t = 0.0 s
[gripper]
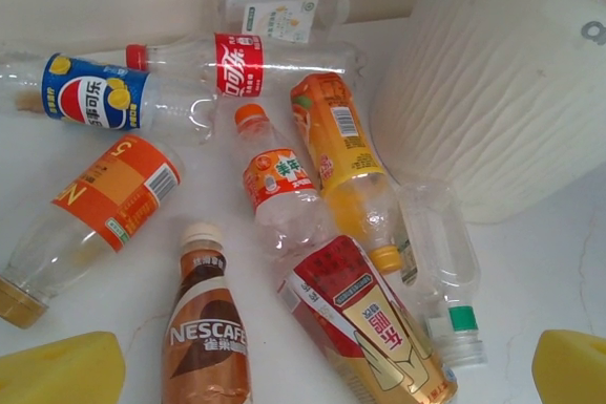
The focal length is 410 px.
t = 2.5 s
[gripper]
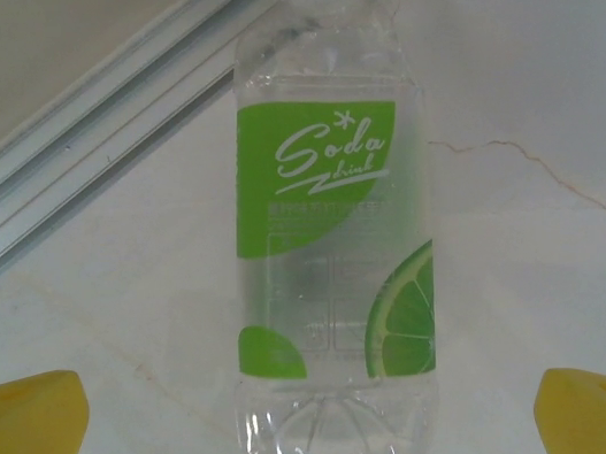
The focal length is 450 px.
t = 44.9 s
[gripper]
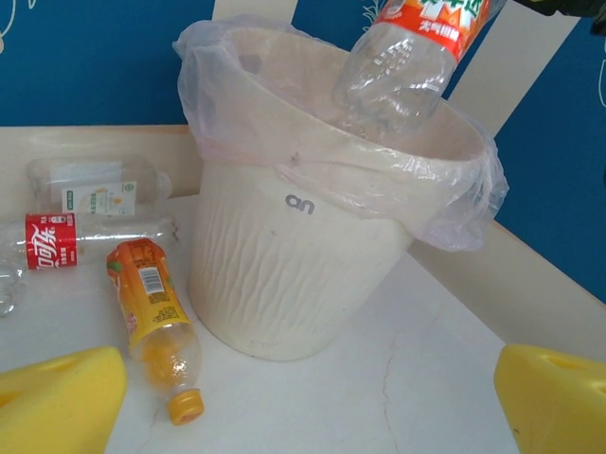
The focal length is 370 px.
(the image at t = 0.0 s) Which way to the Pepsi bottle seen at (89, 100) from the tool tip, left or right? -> left
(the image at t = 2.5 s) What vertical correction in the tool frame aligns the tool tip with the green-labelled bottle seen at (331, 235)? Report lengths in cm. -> up 2.1
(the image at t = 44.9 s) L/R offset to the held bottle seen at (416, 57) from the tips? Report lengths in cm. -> right 5.8
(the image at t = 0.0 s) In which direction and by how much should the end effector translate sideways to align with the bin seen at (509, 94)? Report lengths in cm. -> right 13.3
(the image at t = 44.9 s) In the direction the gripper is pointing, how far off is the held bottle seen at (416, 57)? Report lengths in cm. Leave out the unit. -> 14.9
